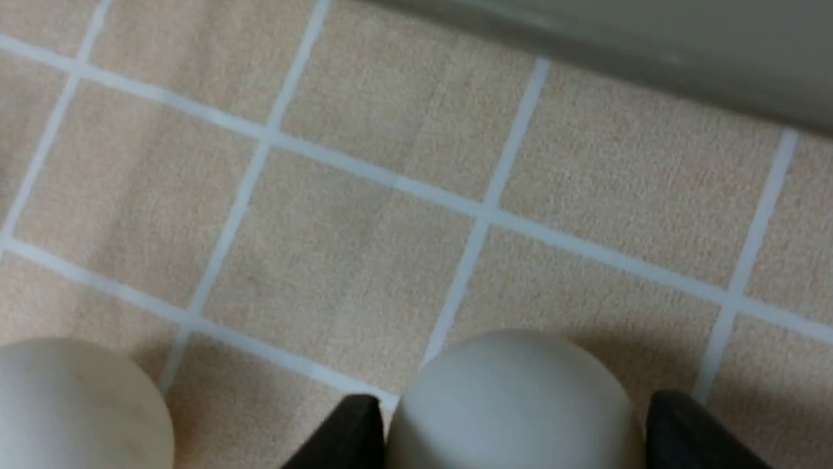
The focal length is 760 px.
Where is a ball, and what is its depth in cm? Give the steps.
Position in the image: (514, 444)
Endpoints: (388, 436), (642, 436)
Apparent span = 642 - 388 = 254 px
Physical span ≈ 3.7 cm
Depth = focal length * physical span / apparent span = 760 * 3.7 / 254 = 11.1 cm
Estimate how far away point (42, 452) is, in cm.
11.5
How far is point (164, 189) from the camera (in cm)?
15.7
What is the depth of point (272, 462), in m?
0.144
